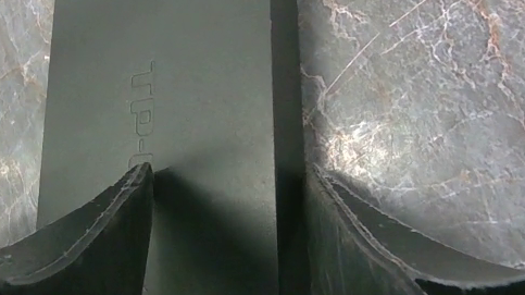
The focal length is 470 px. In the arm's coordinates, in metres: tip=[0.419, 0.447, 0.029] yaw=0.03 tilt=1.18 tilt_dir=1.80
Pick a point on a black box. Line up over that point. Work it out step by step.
Black box: pixel (174, 73)
Where the gripper would land: (227, 173)
Offset right in the picture ≈ -0.017 m
Offset up in the picture ≈ 0.034 m
Picture right, in the arm's axes = (cos(yaw), sin(yaw)) = (cos(0.03), sin(0.03)) = (1.000, 0.030)
Picture up, in the arm's axes = (-sin(yaw), cos(yaw)) = (-0.030, 1.000)
Move = offset right * picture right + offset up * picture up = -0.017 * (1.000, 0.030) + 0.034 * (-0.030, 1.000) = (-0.018, 0.033) m
New position = tip + move = (0.419, 0.447) + (-0.018, 0.033) = (0.401, 0.480) m
Length of the move = sqrt((-0.018)^2 + 0.033^2) = 0.038 m
Lined up to begin with (within 0.02 m)? 0.038 >= 0.02, so no
